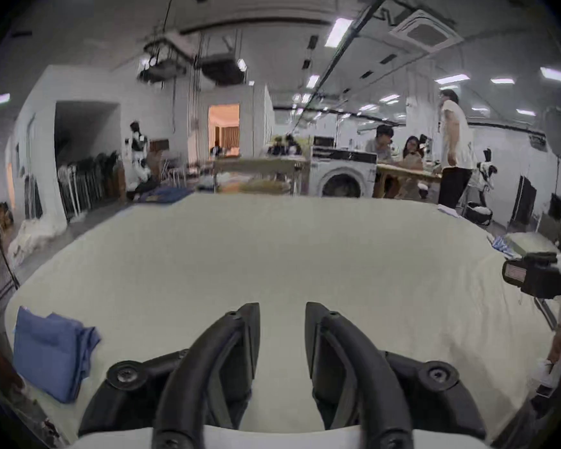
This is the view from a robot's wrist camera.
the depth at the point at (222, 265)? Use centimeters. 39.1 centimeters
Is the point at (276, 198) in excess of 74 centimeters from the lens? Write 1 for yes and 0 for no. 1
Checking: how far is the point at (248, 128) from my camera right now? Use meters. 5.555 meters
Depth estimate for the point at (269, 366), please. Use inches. 7.5 inches
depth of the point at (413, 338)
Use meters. 0.205 meters
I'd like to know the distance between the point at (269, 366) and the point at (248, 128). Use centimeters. 645.0 centimeters
